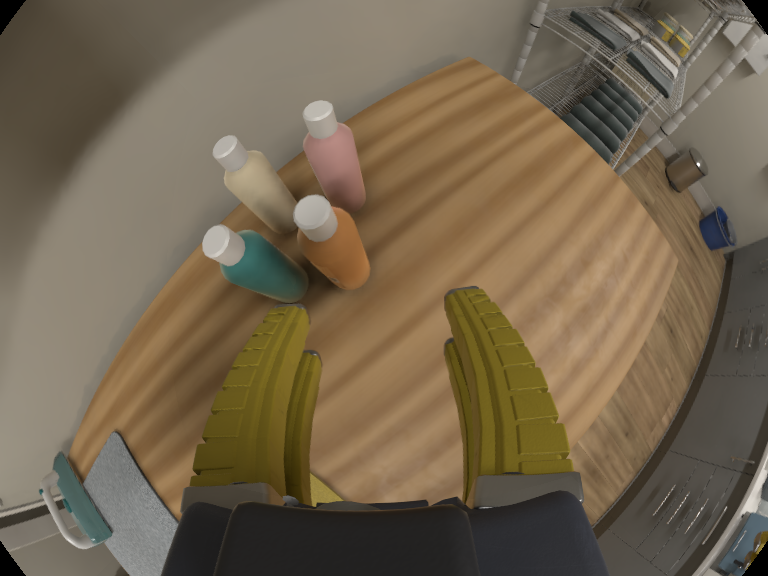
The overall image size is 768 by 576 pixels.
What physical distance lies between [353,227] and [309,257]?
42mm

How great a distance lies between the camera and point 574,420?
289 millimetres

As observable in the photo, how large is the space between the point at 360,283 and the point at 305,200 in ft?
0.508

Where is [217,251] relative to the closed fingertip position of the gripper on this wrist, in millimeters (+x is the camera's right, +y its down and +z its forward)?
(-118, -52, 30)

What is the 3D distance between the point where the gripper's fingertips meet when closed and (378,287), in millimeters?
193

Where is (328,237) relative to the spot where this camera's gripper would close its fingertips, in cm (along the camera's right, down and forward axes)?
(-3.8, -6.3, 5.3)

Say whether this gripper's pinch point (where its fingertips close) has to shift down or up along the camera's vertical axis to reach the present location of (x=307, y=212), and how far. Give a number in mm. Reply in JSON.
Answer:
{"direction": "up", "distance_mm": 76}

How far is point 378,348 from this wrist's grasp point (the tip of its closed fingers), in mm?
184

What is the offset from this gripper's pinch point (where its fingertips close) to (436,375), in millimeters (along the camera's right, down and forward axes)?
(65, 78, 169)

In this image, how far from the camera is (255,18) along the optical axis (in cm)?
17.4

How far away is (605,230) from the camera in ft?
1.102

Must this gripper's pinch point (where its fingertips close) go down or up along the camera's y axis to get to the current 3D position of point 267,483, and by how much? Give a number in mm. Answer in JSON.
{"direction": "down", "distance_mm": 20}

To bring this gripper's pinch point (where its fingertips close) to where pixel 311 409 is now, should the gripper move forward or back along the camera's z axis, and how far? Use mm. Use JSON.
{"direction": "back", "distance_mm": 24}

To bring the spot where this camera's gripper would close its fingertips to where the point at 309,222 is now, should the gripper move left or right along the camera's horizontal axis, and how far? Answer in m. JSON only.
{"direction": "left", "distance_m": 0.047}

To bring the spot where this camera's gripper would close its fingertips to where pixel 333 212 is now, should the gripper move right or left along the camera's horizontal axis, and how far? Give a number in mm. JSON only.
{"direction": "left", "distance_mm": 34}

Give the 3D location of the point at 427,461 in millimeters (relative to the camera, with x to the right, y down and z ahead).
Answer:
(54, 214, 293)

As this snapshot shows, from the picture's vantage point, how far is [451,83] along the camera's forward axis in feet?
1.311

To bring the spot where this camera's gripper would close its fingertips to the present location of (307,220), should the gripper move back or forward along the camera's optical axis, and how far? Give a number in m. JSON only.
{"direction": "forward", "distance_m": 0.031}

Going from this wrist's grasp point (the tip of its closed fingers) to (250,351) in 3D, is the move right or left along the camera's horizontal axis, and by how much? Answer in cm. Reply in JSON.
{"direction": "left", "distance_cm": 5.1}

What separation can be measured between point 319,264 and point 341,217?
42mm
